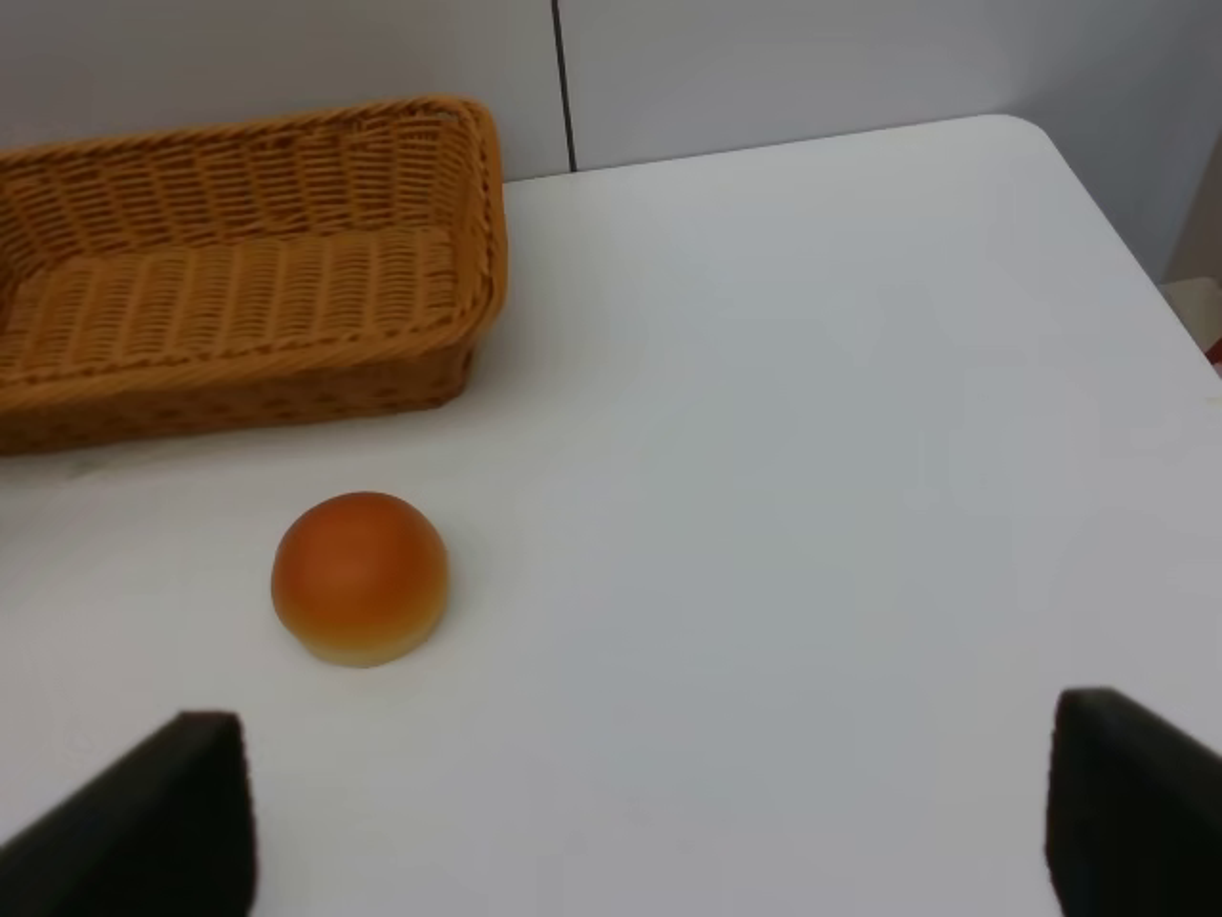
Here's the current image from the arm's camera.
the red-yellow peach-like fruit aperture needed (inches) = 2.6
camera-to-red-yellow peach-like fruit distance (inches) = 16.6
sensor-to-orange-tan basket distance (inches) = 18.8
